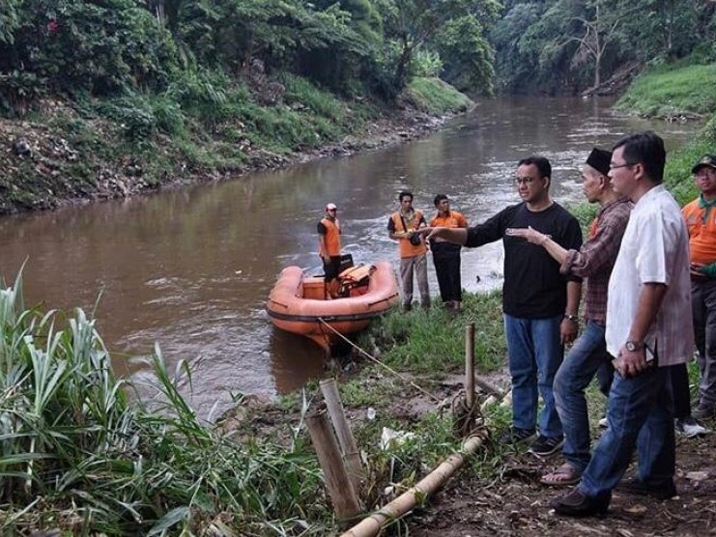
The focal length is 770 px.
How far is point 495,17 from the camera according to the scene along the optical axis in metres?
38.8

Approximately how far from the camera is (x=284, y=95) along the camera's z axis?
27.1m

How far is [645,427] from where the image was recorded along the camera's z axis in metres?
3.42

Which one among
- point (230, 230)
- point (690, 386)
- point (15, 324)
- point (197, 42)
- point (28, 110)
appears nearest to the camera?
point (15, 324)

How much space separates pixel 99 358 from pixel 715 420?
11.1ft

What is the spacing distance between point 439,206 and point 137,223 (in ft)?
28.4

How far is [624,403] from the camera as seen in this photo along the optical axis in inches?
124

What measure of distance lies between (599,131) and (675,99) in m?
5.43

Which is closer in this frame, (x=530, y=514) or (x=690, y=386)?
(x=530, y=514)

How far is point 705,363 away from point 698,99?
94.1 feet

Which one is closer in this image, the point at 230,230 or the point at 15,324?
the point at 15,324

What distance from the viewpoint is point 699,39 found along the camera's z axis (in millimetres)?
36961

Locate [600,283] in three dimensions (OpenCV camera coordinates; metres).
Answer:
(1.14, 0.07, 3.61)

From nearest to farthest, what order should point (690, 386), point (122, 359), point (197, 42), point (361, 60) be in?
point (690, 386)
point (122, 359)
point (197, 42)
point (361, 60)

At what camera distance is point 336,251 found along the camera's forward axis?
30.5 ft

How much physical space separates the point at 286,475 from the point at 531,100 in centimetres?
4808

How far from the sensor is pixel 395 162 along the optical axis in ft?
76.9

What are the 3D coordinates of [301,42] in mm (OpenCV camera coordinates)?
(-2066, -8312, 28176)

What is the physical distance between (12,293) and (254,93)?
23.4 meters

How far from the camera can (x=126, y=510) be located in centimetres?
304

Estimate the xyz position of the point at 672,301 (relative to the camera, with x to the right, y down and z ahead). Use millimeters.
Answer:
(1263, 134, 3099)

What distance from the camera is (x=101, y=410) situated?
11.0ft
